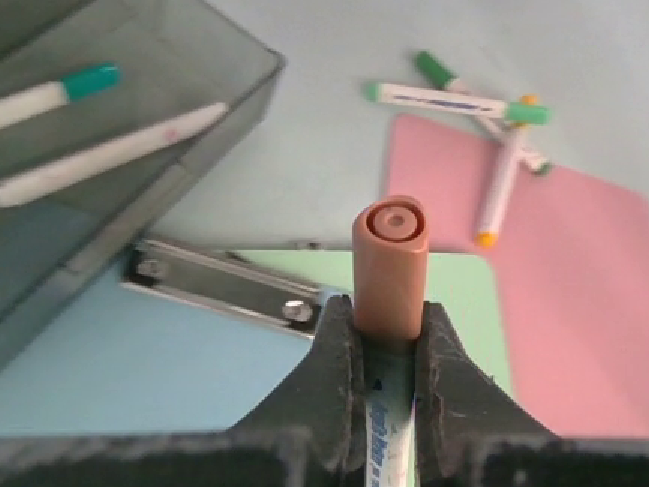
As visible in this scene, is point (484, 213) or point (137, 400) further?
point (484, 213)

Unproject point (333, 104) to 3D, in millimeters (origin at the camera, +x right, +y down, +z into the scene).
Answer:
(7, -89, 415)

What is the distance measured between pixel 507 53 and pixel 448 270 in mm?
213

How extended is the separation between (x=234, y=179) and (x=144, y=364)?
0.382 ft

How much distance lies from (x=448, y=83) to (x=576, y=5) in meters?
0.196

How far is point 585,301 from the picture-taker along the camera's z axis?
40.9 cm

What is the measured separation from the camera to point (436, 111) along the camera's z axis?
0.440m

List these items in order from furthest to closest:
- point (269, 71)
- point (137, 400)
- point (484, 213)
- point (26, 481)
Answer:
point (484, 213), point (269, 71), point (137, 400), point (26, 481)

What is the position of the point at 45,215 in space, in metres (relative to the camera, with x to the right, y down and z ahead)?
(-0.132, -0.014, 0.328)

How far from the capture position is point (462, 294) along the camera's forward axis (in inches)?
14.50

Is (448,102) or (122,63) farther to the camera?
(448,102)

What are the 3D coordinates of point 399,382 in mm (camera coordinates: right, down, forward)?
(11, 21, 95)

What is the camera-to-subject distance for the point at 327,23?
0.442 metres

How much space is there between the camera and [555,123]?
0.474 metres

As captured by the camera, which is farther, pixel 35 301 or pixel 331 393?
pixel 35 301

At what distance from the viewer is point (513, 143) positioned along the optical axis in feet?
1.393

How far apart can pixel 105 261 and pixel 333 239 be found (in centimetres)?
12.4

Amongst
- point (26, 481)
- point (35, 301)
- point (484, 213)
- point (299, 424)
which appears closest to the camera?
point (26, 481)

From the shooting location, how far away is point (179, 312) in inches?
12.72

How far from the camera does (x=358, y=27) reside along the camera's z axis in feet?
1.474

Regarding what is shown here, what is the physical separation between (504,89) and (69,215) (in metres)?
0.311

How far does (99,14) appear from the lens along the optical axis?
1.176 ft

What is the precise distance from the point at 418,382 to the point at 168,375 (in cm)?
23.6
